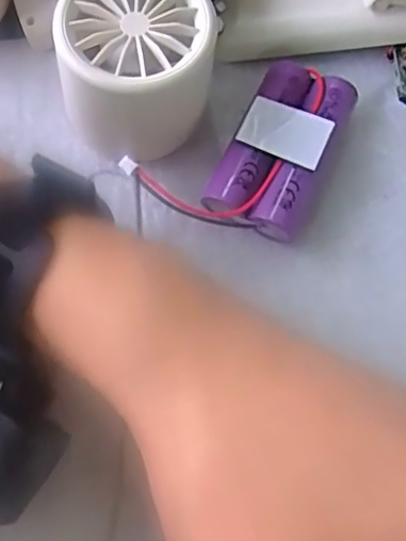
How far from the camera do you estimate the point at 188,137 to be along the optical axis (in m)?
0.24

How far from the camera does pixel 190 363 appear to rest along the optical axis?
0.15m

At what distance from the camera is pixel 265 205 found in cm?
22.1

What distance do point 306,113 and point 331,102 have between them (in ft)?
0.04

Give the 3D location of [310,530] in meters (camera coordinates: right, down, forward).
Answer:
(0.021, 0.051, 0.139)

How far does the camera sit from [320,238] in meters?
0.23

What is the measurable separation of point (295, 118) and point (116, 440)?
12.7 centimetres

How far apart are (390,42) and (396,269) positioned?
94 mm

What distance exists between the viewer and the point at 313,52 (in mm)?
254

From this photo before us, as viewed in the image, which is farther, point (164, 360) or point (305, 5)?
point (305, 5)

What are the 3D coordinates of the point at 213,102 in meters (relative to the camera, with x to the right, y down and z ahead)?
(0.005, -0.069, 0.249)

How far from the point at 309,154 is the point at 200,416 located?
0.12m

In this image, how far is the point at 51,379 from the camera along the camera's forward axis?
19.2cm

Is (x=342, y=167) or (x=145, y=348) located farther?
(x=342, y=167)

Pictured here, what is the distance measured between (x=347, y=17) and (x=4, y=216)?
0.17 metres

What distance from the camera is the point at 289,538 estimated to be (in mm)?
139

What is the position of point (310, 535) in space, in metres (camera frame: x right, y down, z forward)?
(0.021, 0.052, 0.139)

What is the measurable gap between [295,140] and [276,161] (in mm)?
11

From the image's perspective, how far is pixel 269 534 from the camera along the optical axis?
139 millimetres

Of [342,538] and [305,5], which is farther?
[305,5]

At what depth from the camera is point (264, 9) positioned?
252mm
